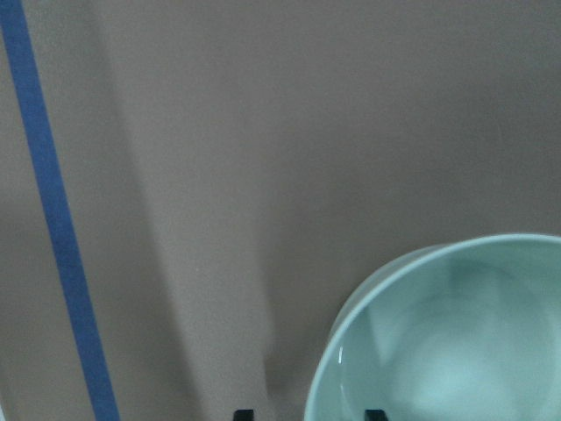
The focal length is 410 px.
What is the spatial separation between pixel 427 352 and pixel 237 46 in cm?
14.0

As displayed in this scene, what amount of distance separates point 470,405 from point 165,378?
0.406ft

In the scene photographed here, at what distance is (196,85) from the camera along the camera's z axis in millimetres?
155

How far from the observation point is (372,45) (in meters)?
0.154

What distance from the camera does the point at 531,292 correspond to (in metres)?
0.159

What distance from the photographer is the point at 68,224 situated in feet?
0.523

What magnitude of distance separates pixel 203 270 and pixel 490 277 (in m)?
0.113

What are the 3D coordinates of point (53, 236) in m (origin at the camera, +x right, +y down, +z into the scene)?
(-0.089, 0.009, 0.160)

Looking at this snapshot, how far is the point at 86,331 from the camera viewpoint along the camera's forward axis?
6.43 inches

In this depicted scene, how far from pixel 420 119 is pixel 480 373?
0.104 meters

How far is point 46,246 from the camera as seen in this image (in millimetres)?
160

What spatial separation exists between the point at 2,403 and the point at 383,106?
19.4cm

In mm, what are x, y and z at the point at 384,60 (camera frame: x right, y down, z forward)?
(39, -58, 154)

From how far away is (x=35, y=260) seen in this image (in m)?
0.161

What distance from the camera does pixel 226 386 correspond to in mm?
166

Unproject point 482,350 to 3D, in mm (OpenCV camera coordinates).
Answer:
(81, 55, 163)

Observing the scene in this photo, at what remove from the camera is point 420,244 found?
16.1 cm

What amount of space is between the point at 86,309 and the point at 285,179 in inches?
3.73
